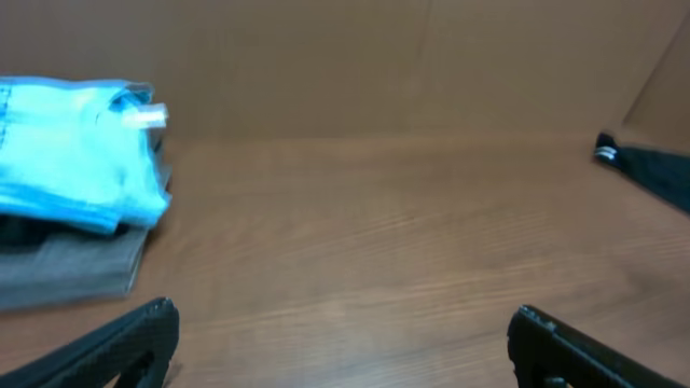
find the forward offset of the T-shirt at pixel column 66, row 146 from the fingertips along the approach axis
Roughly 26.2 centimetres
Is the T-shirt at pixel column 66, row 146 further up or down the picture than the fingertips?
Up
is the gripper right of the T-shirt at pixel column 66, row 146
Yes
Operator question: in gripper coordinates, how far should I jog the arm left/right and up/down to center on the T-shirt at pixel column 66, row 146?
28.1 centimetres to the left, then 3.7 centimetres down
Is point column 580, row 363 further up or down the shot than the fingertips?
Down
